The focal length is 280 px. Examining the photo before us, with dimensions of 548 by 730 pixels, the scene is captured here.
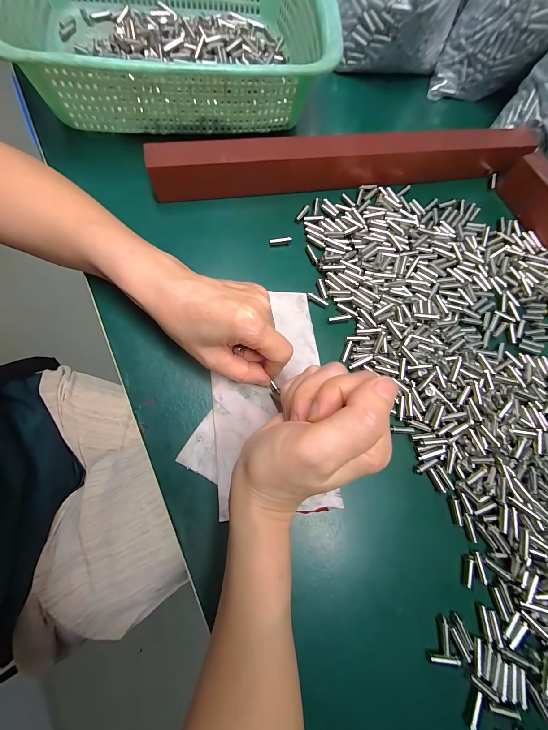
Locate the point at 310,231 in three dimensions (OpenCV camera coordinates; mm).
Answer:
(36, -132, 278)

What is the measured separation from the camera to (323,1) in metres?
0.264

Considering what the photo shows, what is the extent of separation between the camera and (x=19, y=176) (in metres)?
0.208

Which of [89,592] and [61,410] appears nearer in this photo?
[89,592]

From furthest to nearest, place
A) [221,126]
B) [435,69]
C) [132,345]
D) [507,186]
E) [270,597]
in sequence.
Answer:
1. [435,69]
2. [507,186]
3. [221,126]
4. [132,345]
5. [270,597]

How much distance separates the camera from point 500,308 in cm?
27.4

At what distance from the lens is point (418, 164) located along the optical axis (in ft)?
0.967

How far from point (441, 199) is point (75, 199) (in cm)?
35.0

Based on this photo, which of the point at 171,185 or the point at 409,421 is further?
the point at 171,185

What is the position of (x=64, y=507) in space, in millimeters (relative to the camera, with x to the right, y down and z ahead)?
(-240, 163, 321)

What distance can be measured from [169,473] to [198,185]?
254mm

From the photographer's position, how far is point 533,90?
301 millimetres

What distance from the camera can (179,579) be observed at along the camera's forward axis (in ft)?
0.995

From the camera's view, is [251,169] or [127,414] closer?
[251,169]

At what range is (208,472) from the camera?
0.685 ft

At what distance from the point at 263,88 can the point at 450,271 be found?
0.807ft

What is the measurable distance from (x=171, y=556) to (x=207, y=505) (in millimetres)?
112

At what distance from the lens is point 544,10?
0.920 ft

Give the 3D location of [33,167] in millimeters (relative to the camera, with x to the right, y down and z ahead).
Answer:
(-186, -153, 216)

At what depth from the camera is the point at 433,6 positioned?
29.0 centimetres

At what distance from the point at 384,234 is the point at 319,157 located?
9.5 cm

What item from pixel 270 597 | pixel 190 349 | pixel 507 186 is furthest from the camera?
pixel 507 186

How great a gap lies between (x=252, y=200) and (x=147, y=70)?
119mm
